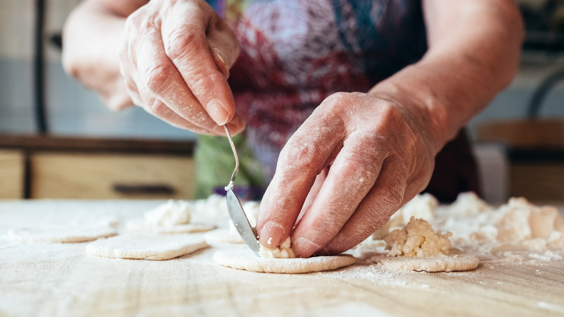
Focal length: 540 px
In terms of depth, which comes first from the camera: the drawer front located at (110, 176) or the flattened dough round located at (280, 264)?
flattened dough round
I'm curious how long the flattened dough round located at (280, 264) is. In millimeters, please. Just the number.
79
Tell me the actual length of the pile of cheese located at (417, 240). In millimeters, please. Just the number.
41
Estimate depth: the metal spoon. In millimeters, please. Just the number.
328
